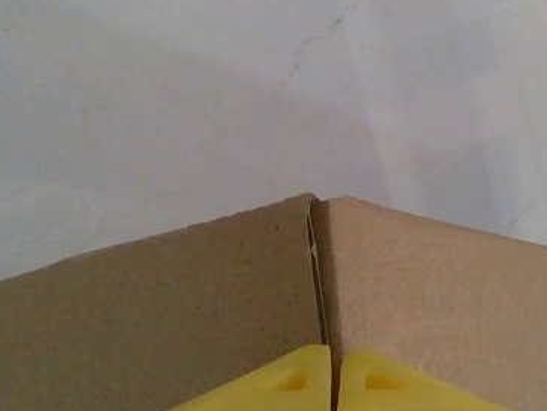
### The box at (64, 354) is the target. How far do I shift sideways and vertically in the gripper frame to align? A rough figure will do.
Move the gripper 7cm left and 3cm down.

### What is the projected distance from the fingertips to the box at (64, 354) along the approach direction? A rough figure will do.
4cm more.

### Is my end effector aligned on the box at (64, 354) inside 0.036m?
No

